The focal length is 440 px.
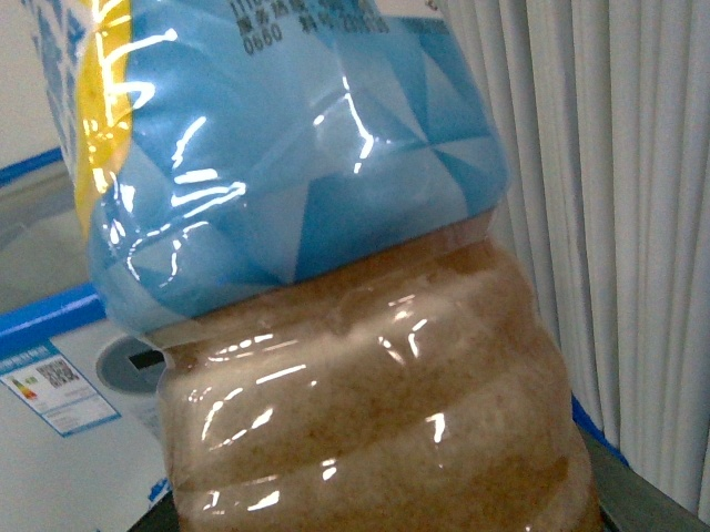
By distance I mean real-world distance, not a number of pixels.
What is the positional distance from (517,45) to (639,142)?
0.553ft

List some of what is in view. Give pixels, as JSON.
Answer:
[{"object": "drink bottle", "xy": [366, 388]}]

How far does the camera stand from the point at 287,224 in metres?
0.093

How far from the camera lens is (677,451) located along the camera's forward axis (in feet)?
1.511

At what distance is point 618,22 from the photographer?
0.327 m

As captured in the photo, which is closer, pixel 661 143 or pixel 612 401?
pixel 661 143

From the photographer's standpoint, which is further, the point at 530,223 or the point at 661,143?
the point at 530,223

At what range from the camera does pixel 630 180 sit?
0.379 meters

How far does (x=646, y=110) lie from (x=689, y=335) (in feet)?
0.654

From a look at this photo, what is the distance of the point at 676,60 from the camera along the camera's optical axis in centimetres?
30.4

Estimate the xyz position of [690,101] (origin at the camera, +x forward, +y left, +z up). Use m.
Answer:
(0.306, -0.234, 0.119)

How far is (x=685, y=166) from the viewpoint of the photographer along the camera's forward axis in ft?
1.076

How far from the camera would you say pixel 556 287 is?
564 millimetres

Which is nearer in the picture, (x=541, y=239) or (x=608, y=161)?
(x=608, y=161)

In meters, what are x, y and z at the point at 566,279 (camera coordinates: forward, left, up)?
(0.529, -0.253, -0.010)

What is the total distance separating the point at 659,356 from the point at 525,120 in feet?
0.913

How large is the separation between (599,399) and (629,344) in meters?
0.153

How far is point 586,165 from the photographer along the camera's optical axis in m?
0.419
